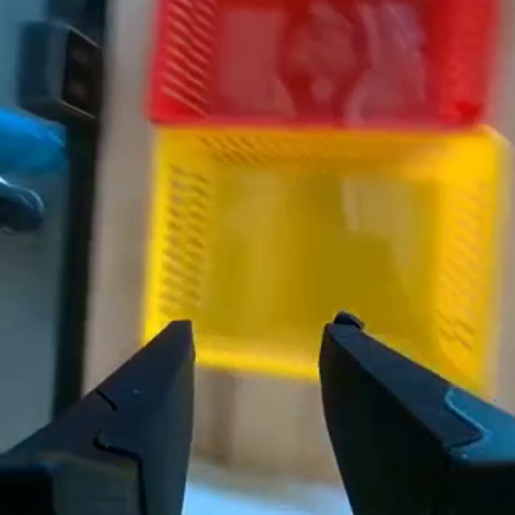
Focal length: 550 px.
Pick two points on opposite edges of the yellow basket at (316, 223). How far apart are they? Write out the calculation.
Physical span: about 16.4 cm
Edge pixels: (151, 236), (498, 261)
Span in the image = sqrt((498 - 151)^2 + (261 - 236)^2) = 348 px
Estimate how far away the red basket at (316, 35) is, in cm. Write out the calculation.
Physical span: about 16.6 cm
Edge pixels: (158, 36), (492, 36)
Span in the image = 492 - 158 = 334 px
Depth = focal length * physical span / span in the image = 550 * 16.6 / 334 = 27.3 cm
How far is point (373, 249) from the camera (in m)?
0.282
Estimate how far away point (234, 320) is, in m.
0.301
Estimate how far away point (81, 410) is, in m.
0.068
